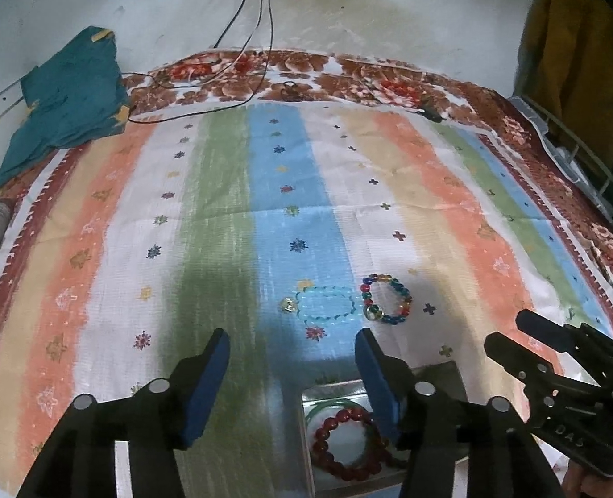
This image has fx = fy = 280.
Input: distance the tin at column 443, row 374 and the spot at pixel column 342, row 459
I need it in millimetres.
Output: 117 millimetres
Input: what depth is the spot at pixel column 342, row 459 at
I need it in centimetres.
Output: 18.9 centimetres
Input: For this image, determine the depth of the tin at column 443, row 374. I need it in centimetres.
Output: 20.0 centimetres
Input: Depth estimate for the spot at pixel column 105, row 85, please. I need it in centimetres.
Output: 54.2 centimetres
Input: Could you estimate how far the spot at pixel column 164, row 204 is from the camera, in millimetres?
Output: 369 millimetres
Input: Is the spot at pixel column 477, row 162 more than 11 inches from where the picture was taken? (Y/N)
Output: Y
